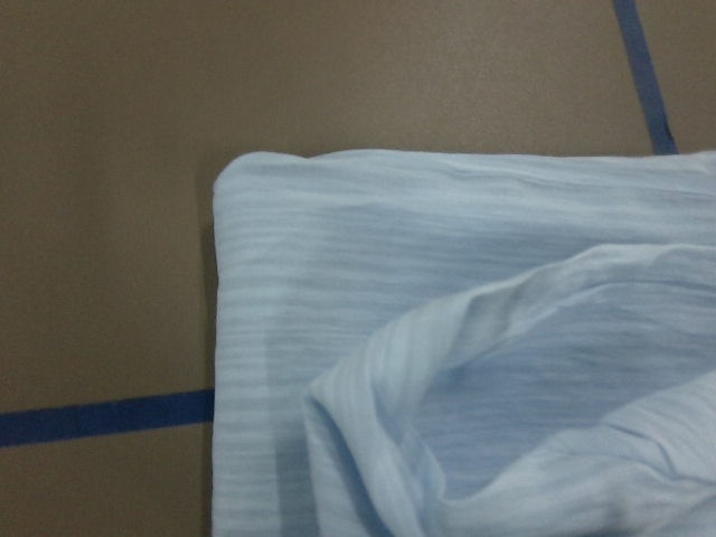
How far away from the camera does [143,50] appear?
188 mm

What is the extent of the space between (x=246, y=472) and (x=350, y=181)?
0.10 m

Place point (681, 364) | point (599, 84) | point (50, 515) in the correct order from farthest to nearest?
point (599, 84)
point (681, 364)
point (50, 515)

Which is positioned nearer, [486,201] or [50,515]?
[50,515]

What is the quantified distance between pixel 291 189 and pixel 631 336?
0.13 m

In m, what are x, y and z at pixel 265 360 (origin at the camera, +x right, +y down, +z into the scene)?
(-0.030, 0.029, 0.167)

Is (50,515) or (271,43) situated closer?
(50,515)

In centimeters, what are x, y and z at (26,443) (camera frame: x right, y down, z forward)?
(-10.1, 5.2, 15.7)

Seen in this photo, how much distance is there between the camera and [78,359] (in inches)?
6.43

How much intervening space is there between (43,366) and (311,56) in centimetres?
14.1

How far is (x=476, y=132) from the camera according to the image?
0.641ft

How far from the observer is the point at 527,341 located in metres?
0.18

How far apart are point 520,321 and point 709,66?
14.1 centimetres

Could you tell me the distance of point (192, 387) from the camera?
165 millimetres

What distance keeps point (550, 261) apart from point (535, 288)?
15 mm

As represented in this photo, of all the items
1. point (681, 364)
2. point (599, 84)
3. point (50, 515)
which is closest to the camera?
point (50, 515)

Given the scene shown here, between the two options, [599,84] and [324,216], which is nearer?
[324,216]

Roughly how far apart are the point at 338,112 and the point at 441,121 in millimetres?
39

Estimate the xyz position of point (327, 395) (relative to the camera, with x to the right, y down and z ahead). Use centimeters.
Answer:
(-1.0, 3.8, 16.0)

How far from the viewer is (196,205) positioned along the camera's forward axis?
0.18 metres

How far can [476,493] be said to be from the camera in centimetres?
15.9

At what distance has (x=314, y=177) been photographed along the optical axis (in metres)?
0.18

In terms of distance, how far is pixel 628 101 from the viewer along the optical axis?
20.5cm
